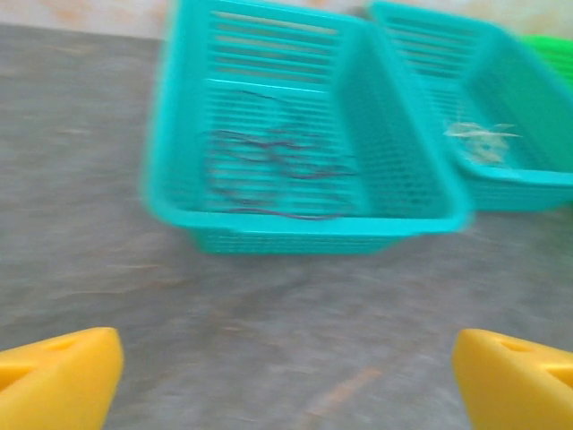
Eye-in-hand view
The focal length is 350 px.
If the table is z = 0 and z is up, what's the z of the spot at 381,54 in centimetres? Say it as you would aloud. ten centimetres
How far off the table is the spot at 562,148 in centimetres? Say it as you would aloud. six centimetres
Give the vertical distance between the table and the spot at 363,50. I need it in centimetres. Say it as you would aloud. eight centimetres
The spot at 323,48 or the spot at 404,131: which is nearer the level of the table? the spot at 323,48
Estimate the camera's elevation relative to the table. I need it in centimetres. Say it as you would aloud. thirty centimetres
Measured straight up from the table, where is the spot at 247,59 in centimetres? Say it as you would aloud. four centimetres
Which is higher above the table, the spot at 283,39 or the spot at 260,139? the spot at 283,39
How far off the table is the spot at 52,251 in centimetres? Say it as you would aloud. zero centimetres
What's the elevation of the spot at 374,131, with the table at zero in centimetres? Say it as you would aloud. five centimetres
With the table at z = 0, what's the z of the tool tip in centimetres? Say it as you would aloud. twenty-one centimetres
